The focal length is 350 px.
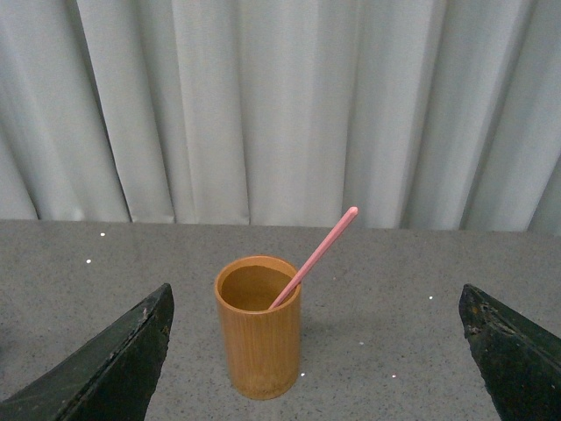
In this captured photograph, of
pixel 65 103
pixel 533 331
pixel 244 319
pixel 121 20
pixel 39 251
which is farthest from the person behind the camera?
pixel 39 251

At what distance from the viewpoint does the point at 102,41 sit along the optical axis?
46.9 centimetres

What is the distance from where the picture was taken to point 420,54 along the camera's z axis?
19.44 inches

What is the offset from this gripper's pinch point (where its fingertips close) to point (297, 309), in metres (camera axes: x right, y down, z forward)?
(0.008, 0.064, 0.221)

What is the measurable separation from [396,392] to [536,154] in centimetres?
46.1

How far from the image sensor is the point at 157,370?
0.090 meters

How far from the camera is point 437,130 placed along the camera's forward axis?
591 millimetres

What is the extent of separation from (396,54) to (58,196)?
623mm

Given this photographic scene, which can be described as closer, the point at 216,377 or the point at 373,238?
the point at 216,377

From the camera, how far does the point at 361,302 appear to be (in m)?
0.472

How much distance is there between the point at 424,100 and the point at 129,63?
0.444 metres

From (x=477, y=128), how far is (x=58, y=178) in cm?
71.2

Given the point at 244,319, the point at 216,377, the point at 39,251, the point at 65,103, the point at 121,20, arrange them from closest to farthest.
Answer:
the point at 244,319 → the point at 216,377 → the point at 121,20 → the point at 65,103 → the point at 39,251

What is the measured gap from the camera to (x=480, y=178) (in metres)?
0.637

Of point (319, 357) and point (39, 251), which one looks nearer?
point (319, 357)

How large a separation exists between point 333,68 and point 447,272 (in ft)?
1.136

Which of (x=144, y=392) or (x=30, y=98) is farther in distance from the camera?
(x=30, y=98)

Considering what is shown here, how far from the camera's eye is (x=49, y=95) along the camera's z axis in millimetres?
524

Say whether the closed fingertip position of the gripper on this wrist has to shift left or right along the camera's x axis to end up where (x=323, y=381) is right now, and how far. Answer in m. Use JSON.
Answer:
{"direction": "right", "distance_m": 0.038}

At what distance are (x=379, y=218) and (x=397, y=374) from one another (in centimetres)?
31.5

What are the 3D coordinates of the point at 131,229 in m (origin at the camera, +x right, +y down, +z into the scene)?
(-0.265, 0.026, 0.620)

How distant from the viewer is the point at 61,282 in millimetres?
505

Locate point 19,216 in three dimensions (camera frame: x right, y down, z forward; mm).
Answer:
(-494, 3, 653)

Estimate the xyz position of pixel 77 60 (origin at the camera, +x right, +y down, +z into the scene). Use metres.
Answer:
(-0.297, -0.226, 0.504)

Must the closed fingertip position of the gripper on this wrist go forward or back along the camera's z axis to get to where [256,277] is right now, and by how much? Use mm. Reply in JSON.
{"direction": "forward", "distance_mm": 260}

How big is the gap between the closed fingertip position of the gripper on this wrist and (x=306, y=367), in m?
0.322

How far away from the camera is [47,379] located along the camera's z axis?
0.064 m
